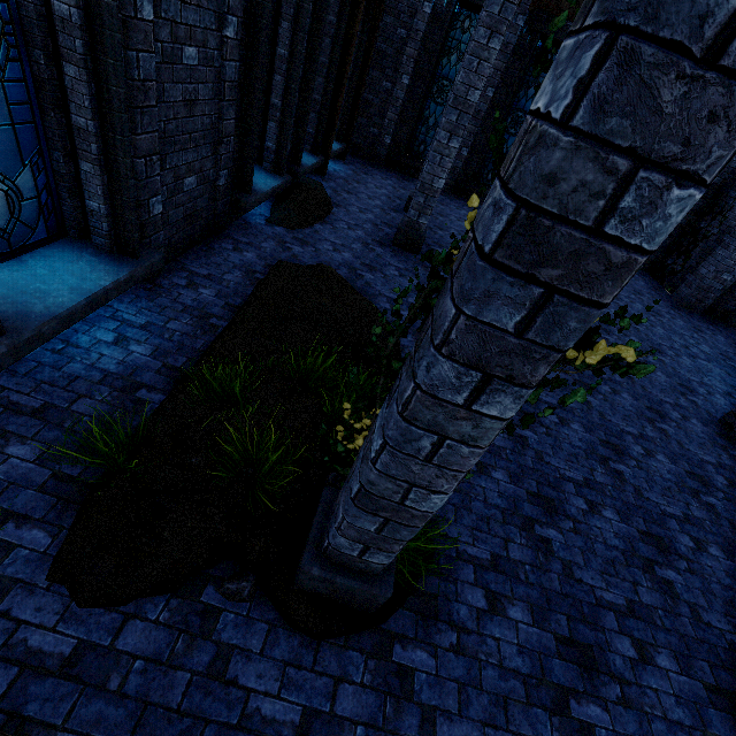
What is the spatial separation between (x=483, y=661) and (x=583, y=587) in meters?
1.48

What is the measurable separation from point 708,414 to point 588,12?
9368 mm

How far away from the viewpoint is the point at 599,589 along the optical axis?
377 cm

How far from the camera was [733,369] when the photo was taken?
398 inches

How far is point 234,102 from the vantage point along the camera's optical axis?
18.6ft

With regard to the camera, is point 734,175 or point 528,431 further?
point 734,175

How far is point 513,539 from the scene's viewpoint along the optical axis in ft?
12.8

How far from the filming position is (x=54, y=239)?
403 cm

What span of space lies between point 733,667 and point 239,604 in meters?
4.74

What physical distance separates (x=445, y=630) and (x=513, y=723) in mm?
708

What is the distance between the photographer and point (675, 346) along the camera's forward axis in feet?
32.8

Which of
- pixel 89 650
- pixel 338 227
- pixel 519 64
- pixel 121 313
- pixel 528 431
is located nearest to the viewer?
pixel 89 650

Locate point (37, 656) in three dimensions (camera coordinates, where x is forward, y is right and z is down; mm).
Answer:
(2234, -2007, 1749)

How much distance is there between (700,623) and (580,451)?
2.13 metres

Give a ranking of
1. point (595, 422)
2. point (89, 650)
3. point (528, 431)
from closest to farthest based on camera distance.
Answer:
point (89, 650) → point (528, 431) → point (595, 422)

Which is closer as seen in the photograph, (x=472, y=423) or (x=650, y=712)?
(x=472, y=423)

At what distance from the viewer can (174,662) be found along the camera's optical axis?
2.40 m

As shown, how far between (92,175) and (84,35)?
114 cm

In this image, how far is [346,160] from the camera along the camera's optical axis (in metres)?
14.1

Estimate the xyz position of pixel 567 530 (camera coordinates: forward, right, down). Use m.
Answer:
(4.20, 2.28, 1.86)

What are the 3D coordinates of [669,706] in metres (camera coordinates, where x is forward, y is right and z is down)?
(3.14, 2.58, 2.89)

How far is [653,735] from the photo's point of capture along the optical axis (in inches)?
116

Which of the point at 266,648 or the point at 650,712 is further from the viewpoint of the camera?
the point at 650,712
